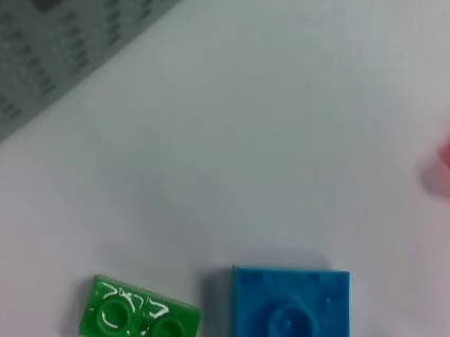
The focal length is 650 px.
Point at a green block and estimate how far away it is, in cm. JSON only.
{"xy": [140, 316], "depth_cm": 17.9}
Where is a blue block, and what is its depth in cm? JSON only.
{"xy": [287, 304], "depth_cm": 18.2}
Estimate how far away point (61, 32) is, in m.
0.12
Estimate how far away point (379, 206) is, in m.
0.20
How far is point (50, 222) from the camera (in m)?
0.19
